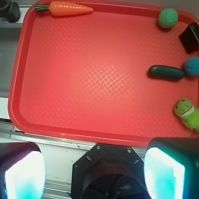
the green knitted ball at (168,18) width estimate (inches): 1.6
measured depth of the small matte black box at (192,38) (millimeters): 259
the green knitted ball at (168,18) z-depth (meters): 0.266
